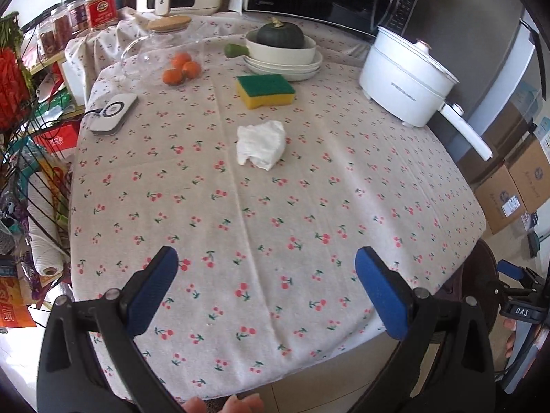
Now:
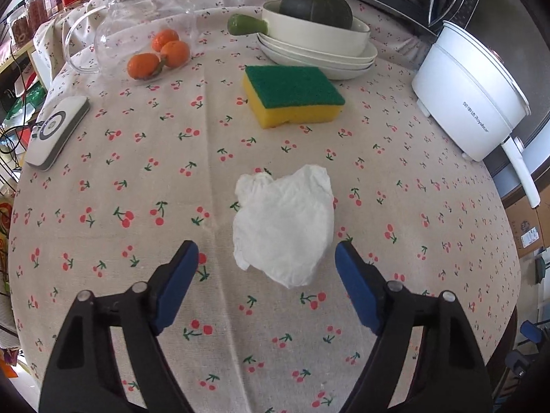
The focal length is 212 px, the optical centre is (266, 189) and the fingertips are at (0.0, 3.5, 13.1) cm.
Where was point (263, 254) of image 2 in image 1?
[250, 148]
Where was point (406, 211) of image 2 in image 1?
[337, 146]
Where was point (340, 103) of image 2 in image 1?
[292, 92]
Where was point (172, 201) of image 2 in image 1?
[205, 140]
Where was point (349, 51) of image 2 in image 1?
[300, 62]
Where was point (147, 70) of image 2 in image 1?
[176, 80]
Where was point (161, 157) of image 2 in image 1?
[195, 123]
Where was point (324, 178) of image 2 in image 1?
[279, 125]
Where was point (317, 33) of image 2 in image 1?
[279, 53]
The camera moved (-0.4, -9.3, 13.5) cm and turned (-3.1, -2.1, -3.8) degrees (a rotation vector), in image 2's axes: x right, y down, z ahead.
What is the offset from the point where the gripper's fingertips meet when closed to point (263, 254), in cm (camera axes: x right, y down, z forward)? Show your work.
In image 1: (250, 148)
Lens distortion: small
Corrected for the turn = (250, 148) rotated by (3.1, 2.1, 3.8) degrees = (261, 135)
Parallax in y = 135 - 254 = -119 px
Pixels from centre = 135 - 189 = -54 px
Depth = (focal length * move down - pixels from centre * move ahead) / parallax = (212 * (-9.3) - (-54) * 13.5) / (-119) = (-1971.6 - (-729)) / (-119) = -1242.6 / (-119) = 10.4 cm
Right of the camera = (x - centre x) * depth / focal length = (263 - 266) * 10.4 / 212 = -0.1 cm
Down from the camera = (y - centre y) * depth / focal length = (254 - 189) * 10.4 / 212 = 3.2 cm
From the fingertips = (right, down, depth) - fingertips = (-0.1, 3.2, 10.4) - (0.0, 3.5, 13.1) = (-0.1, -0.3, -2.7) cm
Between the fingers? maybe
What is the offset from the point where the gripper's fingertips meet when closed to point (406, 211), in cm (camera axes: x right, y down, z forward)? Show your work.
In image 1: (337, 146)
Lens distortion: too large to triangulate
Depth ~ 15.8 cm
Right of the camera ~ 12.5 cm
Down from the camera ~ 2.0 cm
From the fingertips = (right, down, depth) - fingertips = (12.5, 2.0, 15.8) - (0.0, 3.5, 13.1) = (12.5, -1.5, 2.7) cm
Between the fingers? no
